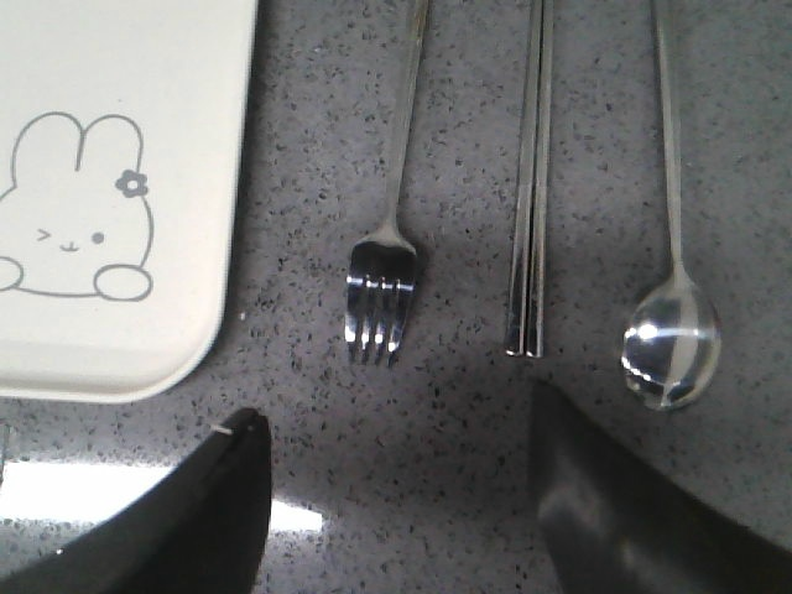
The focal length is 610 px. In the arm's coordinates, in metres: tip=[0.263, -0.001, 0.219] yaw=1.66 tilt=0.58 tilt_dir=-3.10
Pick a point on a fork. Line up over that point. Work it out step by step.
Fork: at (384, 260)
Spot straight below the gripper: (398, 434)
Error right in the picture ≈ -0.004 m
Error up in the picture ≈ 0.061 m
Picture right, in the arm's axes = (cos(yaw), sin(yaw)) = (cos(1.66), sin(1.66)) = (-0.089, 0.996)
Picture up, in the arm's axes = (-sin(yaw), cos(yaw)) = (-0.996, -0.089)
Move = error right * picture right + error up * picture up = -0.004 * (-0.089, 0.996) + 0.061 * (-0.996, -0.089) = (-0.060, -0.009) m
Target = tip + move = (0.263, -0.001) + (-0.060, -0.009) = (0.203, -0.010) m
Distance to move = sqrt((-0.060)^2 + (-0.009)^2) = 0.061 m
Lined up to begin with (within 0.02 m)? 0.061 >= 0.02, so no
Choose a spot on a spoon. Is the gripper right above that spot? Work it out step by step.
Spoon: at (672, 337)
Spot straight below the gripper: (398, 434)
Error right in the picture ≈ 0.104 m
Error up in the picture ≈ 0.034 m
Picture right, in the arm's axes = (cos(yaw), sin(yaw)) = (cos(1.66), sin(1.66)) = (-0.089, 0.996)
Picture up, in the arm's axes = (-sin(yaw), cos(yaw)) = (-0.996, -0.089)
Move = error right * picture right + error up * picture up = 0.104 * (-0.089, 0.996) + 0.034 * (-0.996, -0.089) = (-0.043, 0.101) m
Target = tip + move = (0.263, -0.001) + (-0.043, 0.101) = (0.220, 0.100) m
Distance to move = sqrt((-0.043)^2 + 0.101^2) = 0.110 m
Lined up (within 0.02 m)? 0.110 >= 0.02, so no
